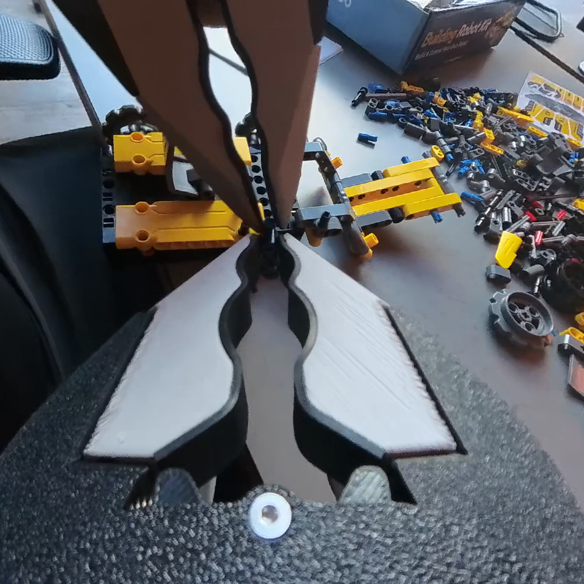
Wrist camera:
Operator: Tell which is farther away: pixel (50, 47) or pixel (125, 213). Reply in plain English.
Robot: Pixel (50, 47), I'd say.
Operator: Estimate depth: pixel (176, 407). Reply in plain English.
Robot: I'd estimate 0.071m.
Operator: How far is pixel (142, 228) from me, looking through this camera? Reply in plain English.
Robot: Close to 0.173m.
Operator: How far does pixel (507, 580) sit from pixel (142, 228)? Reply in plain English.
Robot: My estimate is 0.171m.
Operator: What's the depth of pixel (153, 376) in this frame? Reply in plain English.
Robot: 0.077m from the camera.
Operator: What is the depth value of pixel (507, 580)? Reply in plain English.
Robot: Approximately 0.049m.
